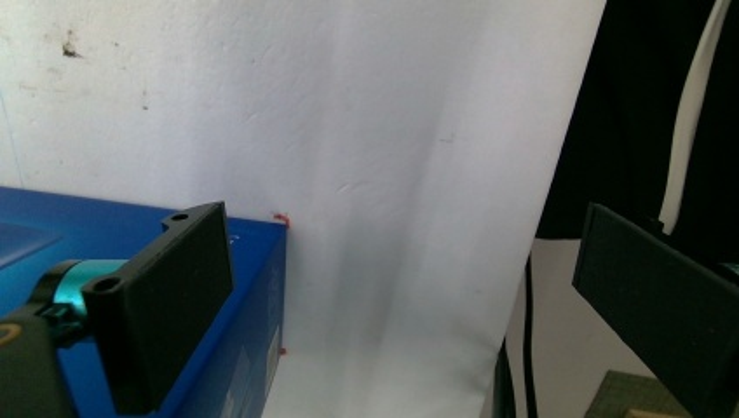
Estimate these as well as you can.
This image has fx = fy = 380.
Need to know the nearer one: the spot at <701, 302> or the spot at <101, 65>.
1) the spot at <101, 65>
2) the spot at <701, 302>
2
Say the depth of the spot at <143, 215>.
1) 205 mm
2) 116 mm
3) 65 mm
1
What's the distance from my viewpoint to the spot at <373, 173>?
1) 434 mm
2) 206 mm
2
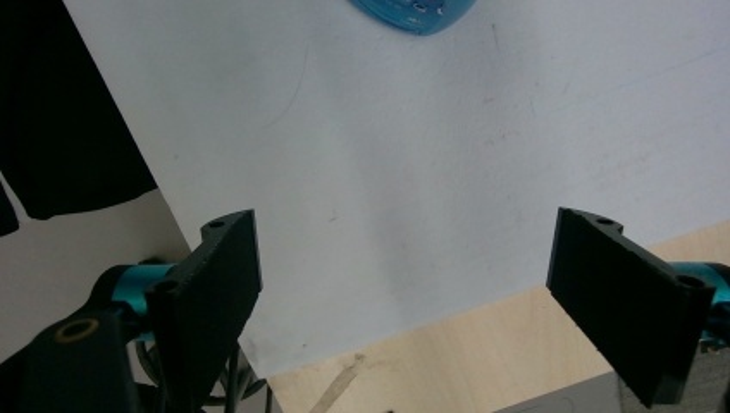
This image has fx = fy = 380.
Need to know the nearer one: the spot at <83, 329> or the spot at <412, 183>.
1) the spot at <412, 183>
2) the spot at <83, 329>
2
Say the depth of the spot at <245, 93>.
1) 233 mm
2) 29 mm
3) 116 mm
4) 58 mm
1
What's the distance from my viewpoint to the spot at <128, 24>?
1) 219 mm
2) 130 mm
1
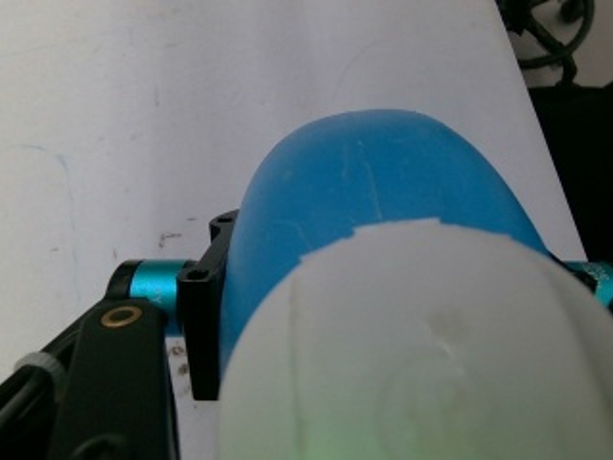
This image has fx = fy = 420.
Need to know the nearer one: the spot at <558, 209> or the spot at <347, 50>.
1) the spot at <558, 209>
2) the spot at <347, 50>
1
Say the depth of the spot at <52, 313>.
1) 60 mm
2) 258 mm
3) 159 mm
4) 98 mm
2
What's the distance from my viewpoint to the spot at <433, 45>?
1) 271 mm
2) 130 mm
1
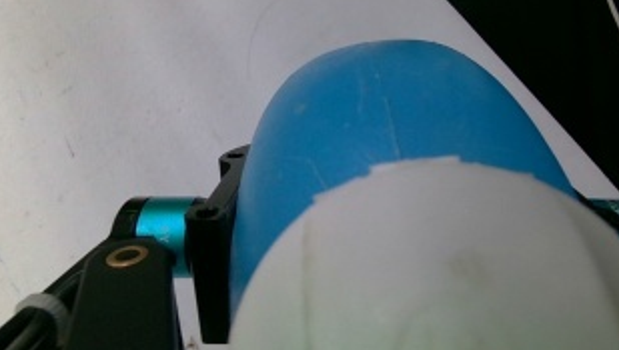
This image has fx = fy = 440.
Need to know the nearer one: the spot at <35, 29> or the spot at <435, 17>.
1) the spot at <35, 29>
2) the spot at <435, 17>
2
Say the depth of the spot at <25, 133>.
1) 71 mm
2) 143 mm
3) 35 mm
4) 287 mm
4
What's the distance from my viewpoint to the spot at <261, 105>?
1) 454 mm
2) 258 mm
2
